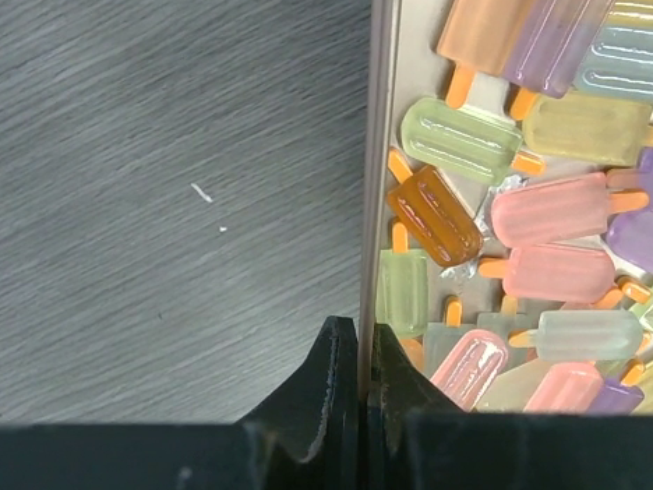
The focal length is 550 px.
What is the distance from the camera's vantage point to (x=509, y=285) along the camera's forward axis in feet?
0.493

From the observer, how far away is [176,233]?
0.246m

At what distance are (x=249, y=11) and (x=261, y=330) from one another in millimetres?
136

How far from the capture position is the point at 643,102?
5.15 inches

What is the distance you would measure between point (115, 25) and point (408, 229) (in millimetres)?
158

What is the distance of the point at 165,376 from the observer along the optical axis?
0.261m

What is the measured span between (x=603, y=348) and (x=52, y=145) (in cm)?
22.5

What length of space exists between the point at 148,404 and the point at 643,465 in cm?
26.3

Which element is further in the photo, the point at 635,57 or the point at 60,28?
the point at 60,28

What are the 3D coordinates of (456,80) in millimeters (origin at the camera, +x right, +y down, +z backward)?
(32, -40, -134)

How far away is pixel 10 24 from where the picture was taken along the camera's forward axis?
0.751ft

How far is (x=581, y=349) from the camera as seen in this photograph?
156 millimetres

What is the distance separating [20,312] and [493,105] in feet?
0.736

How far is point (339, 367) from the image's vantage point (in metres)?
0.103

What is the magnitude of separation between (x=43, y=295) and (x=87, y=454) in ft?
0.809

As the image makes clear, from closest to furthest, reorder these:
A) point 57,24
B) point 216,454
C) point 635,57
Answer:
1. point 216,454
2. point 635,57
3. point 57,24

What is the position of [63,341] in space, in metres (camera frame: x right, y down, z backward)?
(-0.119, 0.044, -0.257)

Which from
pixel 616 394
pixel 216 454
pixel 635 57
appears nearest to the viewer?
pixel 216 454

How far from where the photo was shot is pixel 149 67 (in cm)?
23.2

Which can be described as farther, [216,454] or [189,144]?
[189,144]

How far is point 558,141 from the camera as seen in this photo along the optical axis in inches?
5.35

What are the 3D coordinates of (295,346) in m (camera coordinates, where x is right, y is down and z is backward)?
(-0.014, 0.048, -0.257)

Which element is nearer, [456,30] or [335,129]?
[456,30]
